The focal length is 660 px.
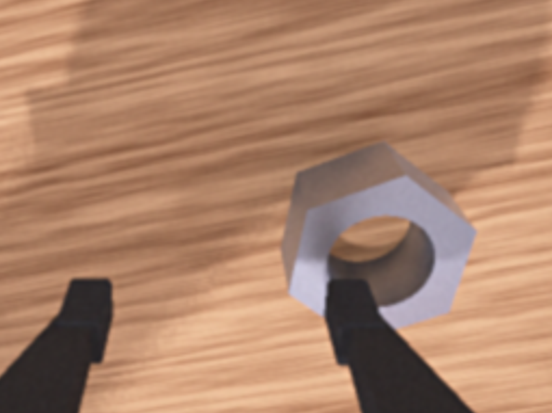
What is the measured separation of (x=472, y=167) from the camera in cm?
16.8

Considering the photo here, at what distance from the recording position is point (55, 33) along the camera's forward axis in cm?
14.3

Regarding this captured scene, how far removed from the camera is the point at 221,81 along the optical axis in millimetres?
152

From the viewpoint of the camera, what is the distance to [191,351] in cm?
18.7

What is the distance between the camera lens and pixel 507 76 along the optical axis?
0.518 ft

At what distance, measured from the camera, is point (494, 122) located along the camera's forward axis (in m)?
0.163
